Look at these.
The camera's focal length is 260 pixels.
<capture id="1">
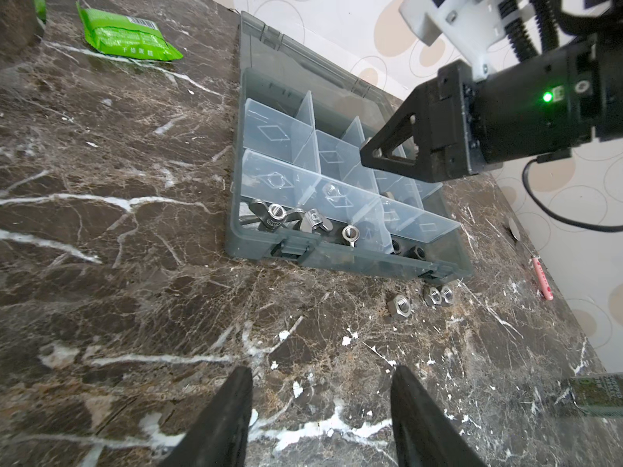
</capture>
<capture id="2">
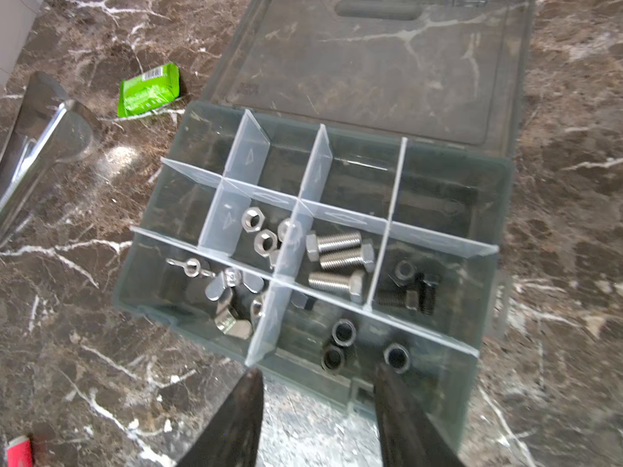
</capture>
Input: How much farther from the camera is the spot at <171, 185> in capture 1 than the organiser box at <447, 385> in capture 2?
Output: 36 mm
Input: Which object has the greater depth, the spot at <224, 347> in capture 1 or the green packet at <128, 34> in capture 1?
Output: the green packet at <128, 34> in capture 1
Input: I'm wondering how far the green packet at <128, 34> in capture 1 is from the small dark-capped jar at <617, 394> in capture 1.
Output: approx. 733 mm
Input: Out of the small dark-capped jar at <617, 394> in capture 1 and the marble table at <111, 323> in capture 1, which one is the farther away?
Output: the small dark-capped jar
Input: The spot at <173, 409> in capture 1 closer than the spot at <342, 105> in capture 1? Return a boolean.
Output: true
